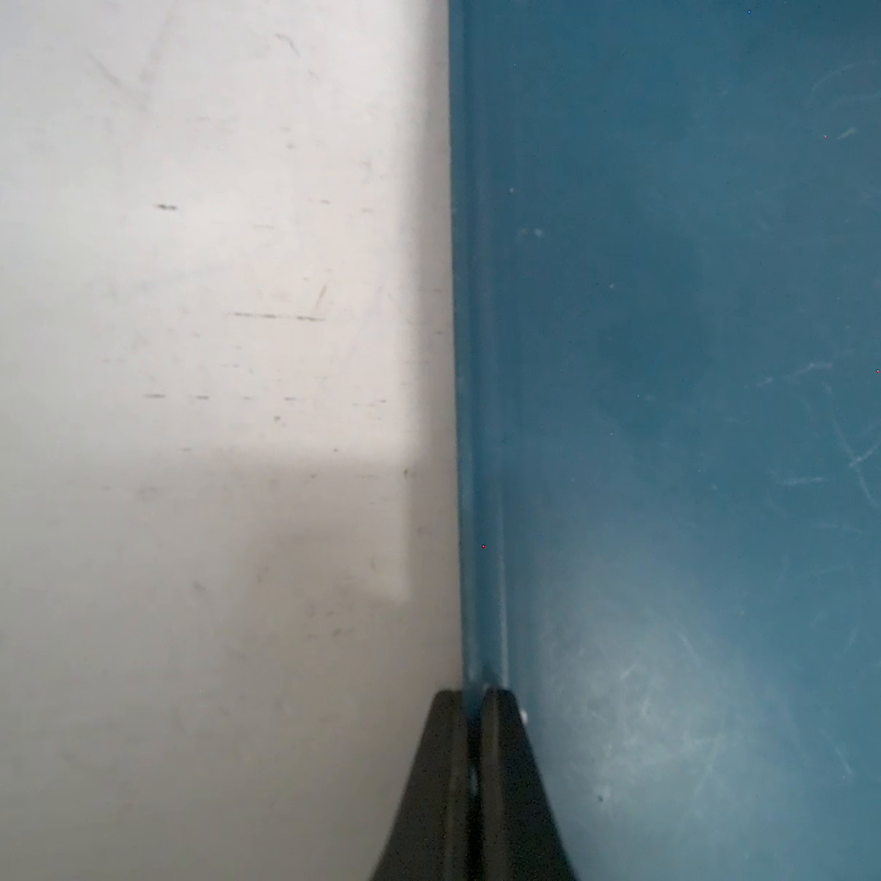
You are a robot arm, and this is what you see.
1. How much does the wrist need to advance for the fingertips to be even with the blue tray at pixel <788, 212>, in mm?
59 millimetres.
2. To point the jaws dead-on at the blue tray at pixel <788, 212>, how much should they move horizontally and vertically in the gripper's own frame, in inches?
Shift 2.7 inches to the right and 3.1 inches up.
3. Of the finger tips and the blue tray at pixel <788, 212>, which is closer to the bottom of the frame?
The finger tips are nearer the bottom of the frame than the blue tray at pixel <788, 212>.
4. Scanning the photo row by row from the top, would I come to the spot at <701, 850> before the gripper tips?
No.
